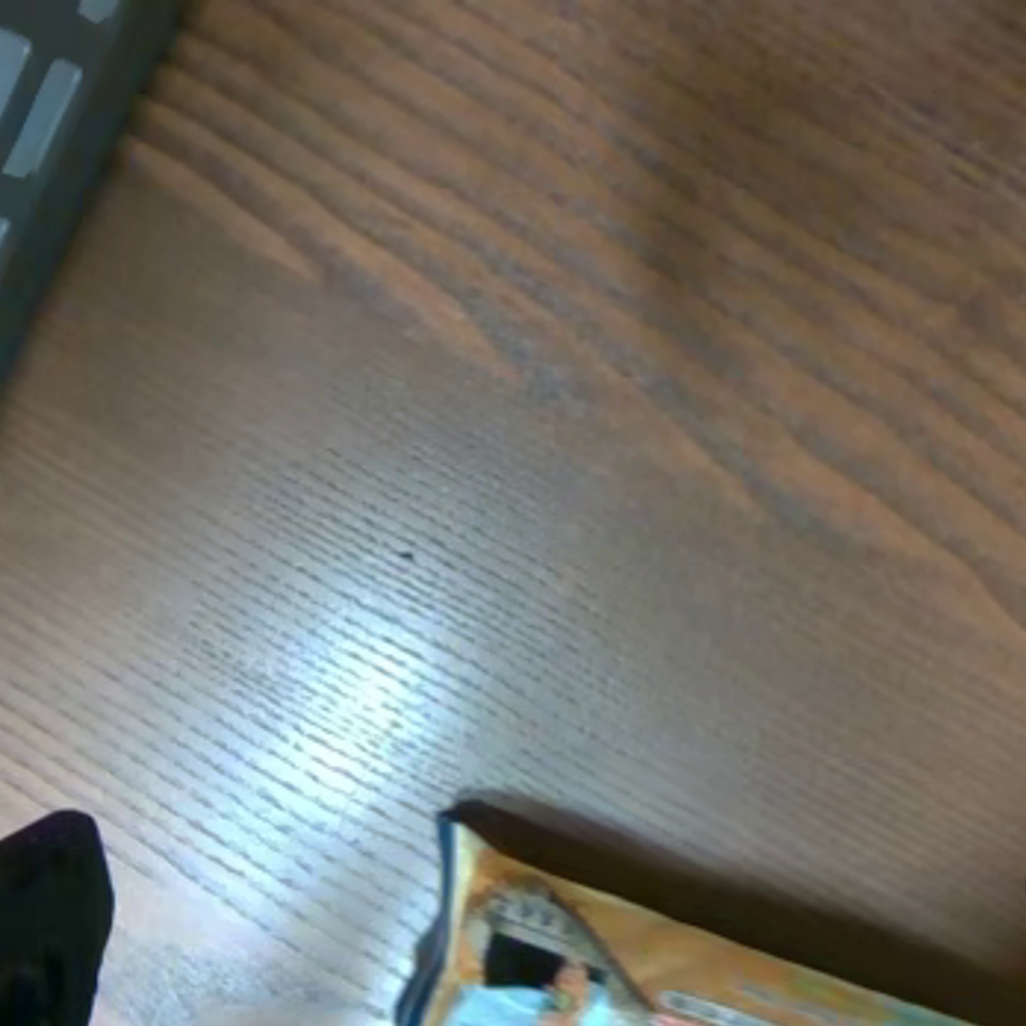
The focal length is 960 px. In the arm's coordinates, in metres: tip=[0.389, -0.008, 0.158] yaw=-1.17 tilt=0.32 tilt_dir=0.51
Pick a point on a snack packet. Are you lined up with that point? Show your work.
Snack packet: at (570, 977)
Going straight down, the gripper lands at: (580, 573)
Offset right in the picture ≈ -0.001 m
Offset up in the picture ≈ -0.097 m
Picture right, in the arm's axes = (cos(yaw), sin(yaw)) = (cos(-1.17), sin(-1.17)) = (0.390, -0.921)
Picture up, in the arm's axes = (-sin(yaw), cos(yaw)) = (0.921, 0.390)
Move = offset right * picture right + offset up * picture up = -0.001 * (0.390, -0.921) + (-0.097) * (0.921, 0.390) = (-0.090, -0.037) m
Target = tip + move = (0.389, -0.008) + (-0.090, -0.037) = (0.299, -0.045) m
Distance to move = sqrt((-0.090)^2 + (-0.037)^2) = 0.097 m
Lined up (within 0.02 m)? 0.097 >= 0.02, so no
